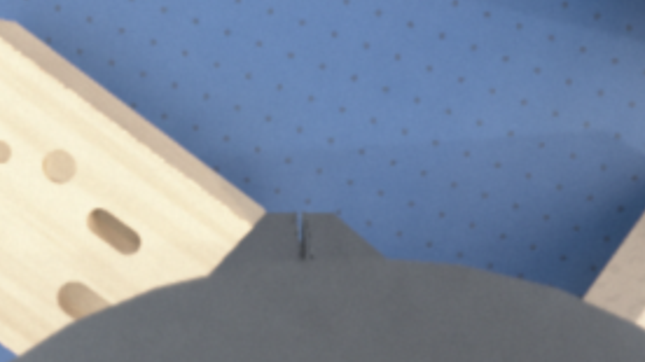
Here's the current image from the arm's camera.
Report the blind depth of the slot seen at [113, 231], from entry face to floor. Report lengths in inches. 0.5 inches.
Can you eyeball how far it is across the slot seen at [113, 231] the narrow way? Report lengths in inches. 0.4 inches.
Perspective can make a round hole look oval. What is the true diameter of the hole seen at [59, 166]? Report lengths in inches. 0.5 inches.
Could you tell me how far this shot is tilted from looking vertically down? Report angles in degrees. 11°.
